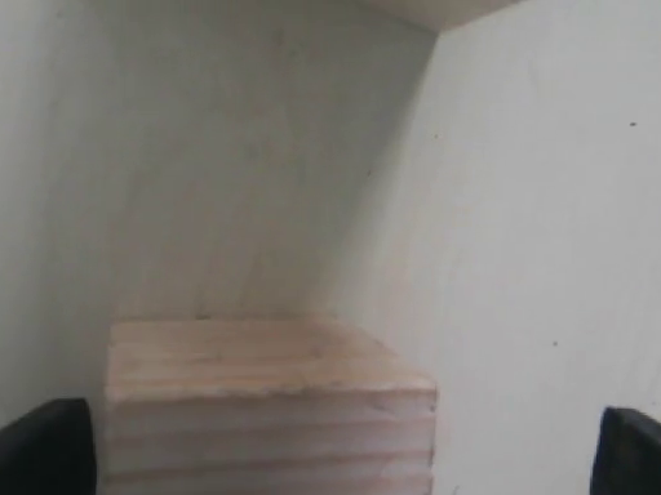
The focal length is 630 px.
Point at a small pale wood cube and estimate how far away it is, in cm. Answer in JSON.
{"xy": [273, 441], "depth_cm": 9.2}
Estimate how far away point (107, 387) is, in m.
0.087
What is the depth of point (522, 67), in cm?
15.2
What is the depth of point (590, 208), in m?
0.165
